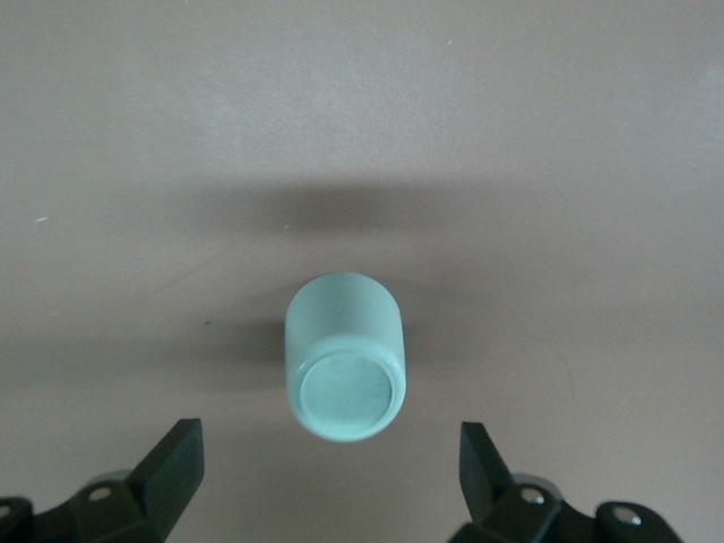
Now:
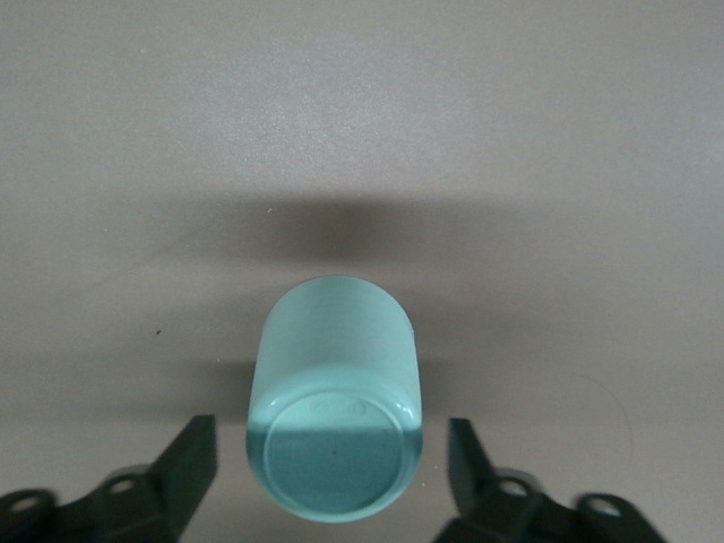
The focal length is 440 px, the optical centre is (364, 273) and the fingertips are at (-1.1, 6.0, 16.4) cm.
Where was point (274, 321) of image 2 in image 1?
[294, 311]
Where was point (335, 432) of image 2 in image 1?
[346, 378]
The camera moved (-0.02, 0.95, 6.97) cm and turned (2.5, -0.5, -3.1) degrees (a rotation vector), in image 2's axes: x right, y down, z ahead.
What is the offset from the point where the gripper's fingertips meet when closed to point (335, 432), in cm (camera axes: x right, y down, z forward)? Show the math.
In image 1: (346, 378)
Lens distortion: small
Without the rotation = (346, 378) rotated by (-2.5, 0.5, 3.1) degrees = (343, 397)
Disparity in y = 397 - 432 = -35 px
Pixels from centre = 397 - 273 = 124 px
Depth = (focal length · move down - pixels from centre · move ahead) / disparity = (440 · 0.95 - 124 · 6.97) / (-35) = (418 - 864.28) / (-35) = -446.28 / (-35) = 12.8 cm
Right of the camera = (x - centre x) · depth / focal length = (335 - 364) · 12.8 / 440 = -0.8 cm
Down from the camera = (y - centre y) · depth / focal length = (432 - 273) · 12.8 / 440 = 4.6 cm
From the fingertips = (right, down, depth) - fingertips = (-0.8, 4.6, 12.8) - (-1.1, 6.0, 16.4) = (0.3, -1.4, -3.6) cm
Between the fingers? maybe
